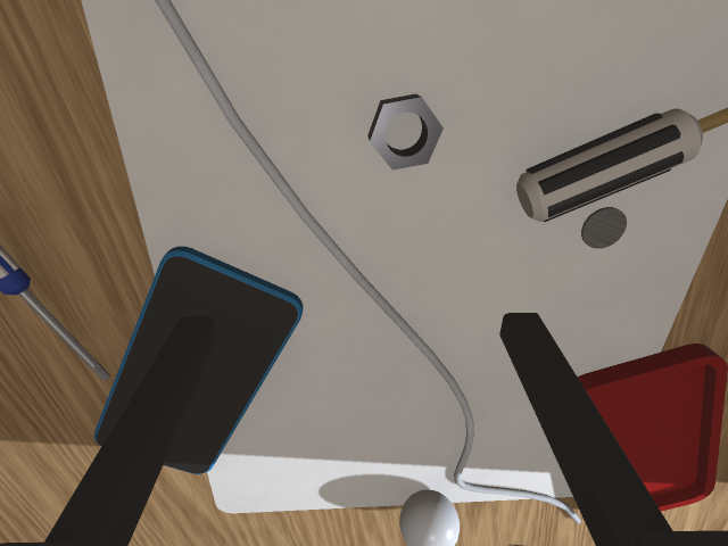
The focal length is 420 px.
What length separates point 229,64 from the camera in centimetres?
16.1

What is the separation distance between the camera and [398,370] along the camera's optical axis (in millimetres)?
240

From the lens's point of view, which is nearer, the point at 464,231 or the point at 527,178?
the point at 527,178

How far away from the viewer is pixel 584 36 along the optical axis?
0.537 ft

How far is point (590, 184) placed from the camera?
168 mm

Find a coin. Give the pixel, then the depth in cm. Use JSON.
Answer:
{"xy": [603, 228], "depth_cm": 20.1}

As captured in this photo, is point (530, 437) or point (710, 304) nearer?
point (710, 304)

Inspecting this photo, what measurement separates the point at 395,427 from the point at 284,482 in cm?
8.9

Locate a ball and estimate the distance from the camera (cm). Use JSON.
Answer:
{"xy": [429, 520], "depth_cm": 26.3}

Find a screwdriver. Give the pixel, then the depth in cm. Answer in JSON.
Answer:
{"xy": [613, 163], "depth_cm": 16.5}

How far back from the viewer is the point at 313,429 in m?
0.259

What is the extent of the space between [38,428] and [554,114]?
0.325 metres

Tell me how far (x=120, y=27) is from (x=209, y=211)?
2.93 inches

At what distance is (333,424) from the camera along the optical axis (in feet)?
0.848

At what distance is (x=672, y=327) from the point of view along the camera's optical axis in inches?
9.30

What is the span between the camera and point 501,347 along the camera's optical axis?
0.236 metres

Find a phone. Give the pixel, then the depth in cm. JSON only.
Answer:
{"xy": [233, 363], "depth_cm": 22.1}

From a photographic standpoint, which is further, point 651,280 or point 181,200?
point 651,280

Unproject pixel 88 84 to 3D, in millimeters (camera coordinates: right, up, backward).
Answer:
(-108, 74, -163)

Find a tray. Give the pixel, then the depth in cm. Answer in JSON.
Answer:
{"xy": [666, 419], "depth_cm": 26.8}

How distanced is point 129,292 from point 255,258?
6.7 cm

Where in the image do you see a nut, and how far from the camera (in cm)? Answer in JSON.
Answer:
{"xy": [425, 137], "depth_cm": 16.8}

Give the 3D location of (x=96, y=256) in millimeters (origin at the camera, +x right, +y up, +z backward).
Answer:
(-127, 8, -197)
